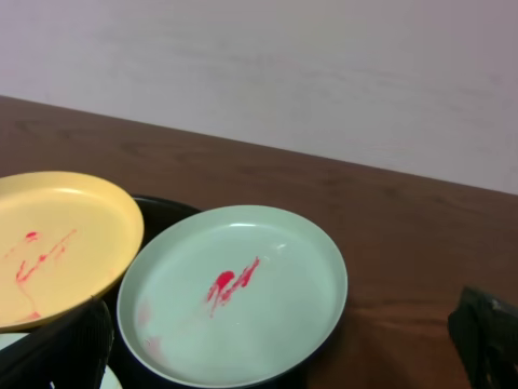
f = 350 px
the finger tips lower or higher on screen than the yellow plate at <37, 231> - lower
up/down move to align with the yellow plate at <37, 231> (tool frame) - down 10 centimeters
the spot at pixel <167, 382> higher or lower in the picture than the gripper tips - lower
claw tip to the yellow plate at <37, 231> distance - 32 centimeters
